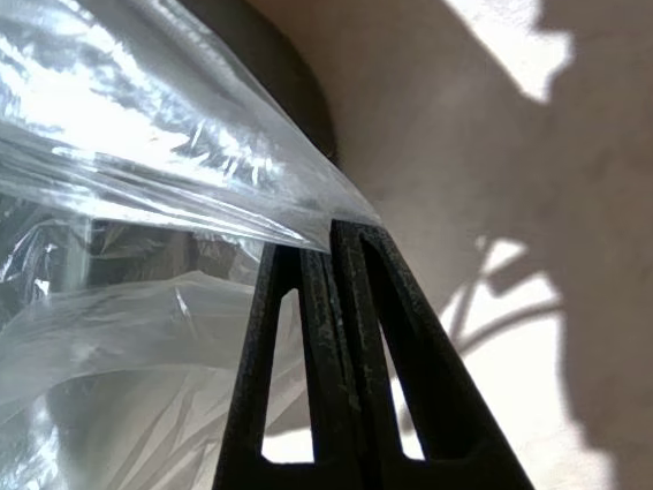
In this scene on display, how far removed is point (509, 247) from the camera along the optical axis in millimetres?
374

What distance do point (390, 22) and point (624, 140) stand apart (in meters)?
0.12

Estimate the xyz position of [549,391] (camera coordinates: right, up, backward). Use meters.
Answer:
(0.112, -0.074, -0.382)

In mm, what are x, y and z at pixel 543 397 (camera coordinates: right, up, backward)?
(109, -77, -384)

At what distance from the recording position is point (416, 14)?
36.5 centimetres

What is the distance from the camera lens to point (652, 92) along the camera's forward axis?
33.9cm

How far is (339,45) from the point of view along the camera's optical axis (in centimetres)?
38.0

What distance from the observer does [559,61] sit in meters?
0.35

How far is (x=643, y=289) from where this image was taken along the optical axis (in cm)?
35.8

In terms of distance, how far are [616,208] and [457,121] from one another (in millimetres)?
84

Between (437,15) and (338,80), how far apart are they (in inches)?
2.27

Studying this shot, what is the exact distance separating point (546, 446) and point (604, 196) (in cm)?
13.2

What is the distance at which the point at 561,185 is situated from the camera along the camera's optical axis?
360mm

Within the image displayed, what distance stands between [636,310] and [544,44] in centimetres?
13.2

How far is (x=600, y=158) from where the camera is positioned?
1.156ft

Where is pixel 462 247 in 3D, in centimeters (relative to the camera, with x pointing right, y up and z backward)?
(6.8, -0.1, -38.1)

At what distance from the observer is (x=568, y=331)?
373mm

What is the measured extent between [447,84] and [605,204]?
9.3 centimetres
